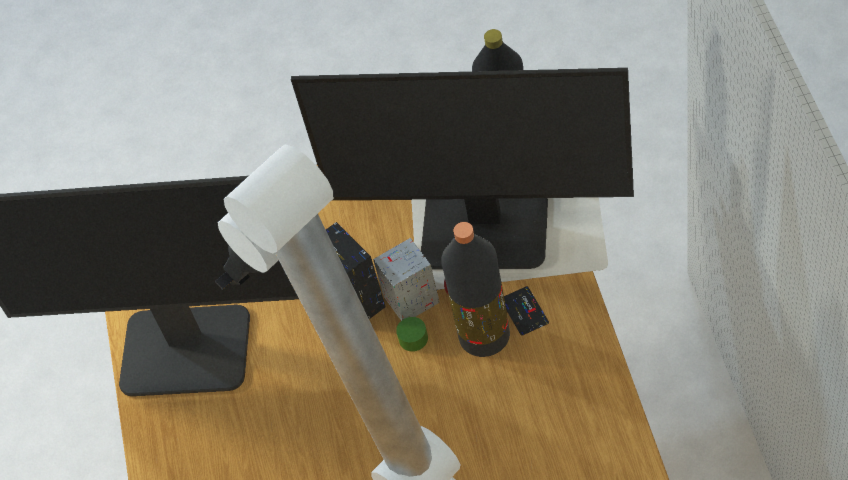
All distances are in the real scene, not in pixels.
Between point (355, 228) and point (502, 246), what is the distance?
274mm

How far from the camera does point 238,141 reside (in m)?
3.982

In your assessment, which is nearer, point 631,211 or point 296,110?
point 631,211

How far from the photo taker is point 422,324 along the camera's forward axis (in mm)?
2696

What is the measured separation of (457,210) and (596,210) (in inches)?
9.73

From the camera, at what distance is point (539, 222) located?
9.210 feet

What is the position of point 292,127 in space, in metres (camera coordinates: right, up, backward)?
(-0.329, 0.282, -3.984)

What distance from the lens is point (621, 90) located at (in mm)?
2474

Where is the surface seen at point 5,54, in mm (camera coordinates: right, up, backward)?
(-1121, 497, -4265)

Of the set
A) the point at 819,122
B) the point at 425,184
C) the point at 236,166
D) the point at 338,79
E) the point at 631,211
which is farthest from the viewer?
the point at 236,166

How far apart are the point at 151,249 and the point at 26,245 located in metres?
0.195

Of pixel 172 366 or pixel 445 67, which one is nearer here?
pixel 172 366

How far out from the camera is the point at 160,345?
2.768 meters

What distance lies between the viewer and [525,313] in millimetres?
2716

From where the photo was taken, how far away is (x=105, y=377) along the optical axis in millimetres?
3635

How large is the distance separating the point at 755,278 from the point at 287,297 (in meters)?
0.891

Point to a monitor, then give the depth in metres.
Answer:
[473, 147], 2.624 metres

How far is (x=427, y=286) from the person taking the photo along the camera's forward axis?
2696mm
